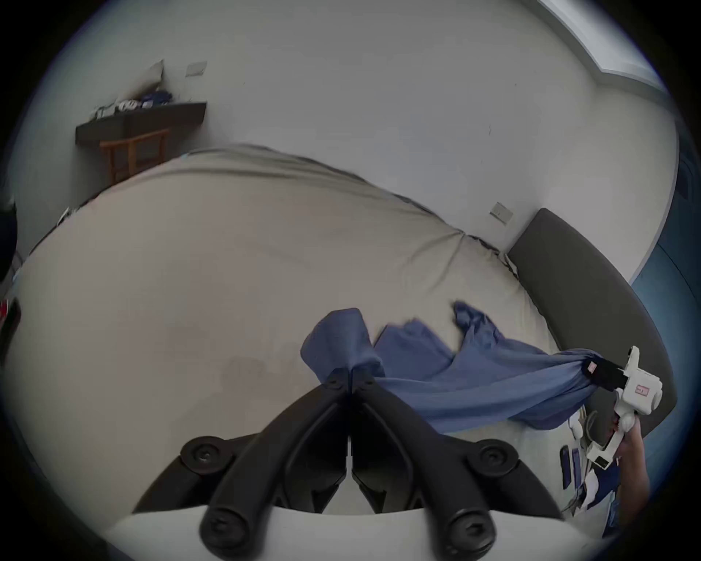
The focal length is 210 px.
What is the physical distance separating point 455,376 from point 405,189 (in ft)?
3.440

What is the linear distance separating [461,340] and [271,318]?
0.401 metres

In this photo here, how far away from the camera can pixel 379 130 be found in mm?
894

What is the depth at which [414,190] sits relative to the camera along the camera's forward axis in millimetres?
1094

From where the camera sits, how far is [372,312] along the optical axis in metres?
0.383

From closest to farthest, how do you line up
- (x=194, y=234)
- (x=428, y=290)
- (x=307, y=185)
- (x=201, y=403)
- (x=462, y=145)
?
(x=201, y=403) < (x=194, y=234) < (x=428, y=290) < (x=307, y=185) < (x=462, y=145)

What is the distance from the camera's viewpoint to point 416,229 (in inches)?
31.83

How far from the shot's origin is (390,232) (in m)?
0.682

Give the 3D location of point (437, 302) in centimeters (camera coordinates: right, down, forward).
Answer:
(21.6, 5.4, 48.9)

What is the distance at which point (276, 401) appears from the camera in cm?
21.2

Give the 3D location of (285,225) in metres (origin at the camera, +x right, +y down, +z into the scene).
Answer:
(-0.160, -0.137, 0.481)

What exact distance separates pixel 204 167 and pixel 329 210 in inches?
19.99

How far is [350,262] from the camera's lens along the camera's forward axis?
470mm

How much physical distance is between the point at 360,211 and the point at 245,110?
970mm

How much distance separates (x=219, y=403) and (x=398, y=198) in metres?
1.167

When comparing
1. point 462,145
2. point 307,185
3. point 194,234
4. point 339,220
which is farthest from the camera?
point 462,145

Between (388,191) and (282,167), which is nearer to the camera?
(282,167)

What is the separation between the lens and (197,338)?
22.2 centimetres

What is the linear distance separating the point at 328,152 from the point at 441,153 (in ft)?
2.045

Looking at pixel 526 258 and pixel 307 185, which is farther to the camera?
pixel 526 258

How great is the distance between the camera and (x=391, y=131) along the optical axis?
2.915 feet

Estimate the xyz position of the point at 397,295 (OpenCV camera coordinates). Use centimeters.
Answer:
(10.1, 3.1, 44.8)

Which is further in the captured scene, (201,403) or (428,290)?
(428,290)
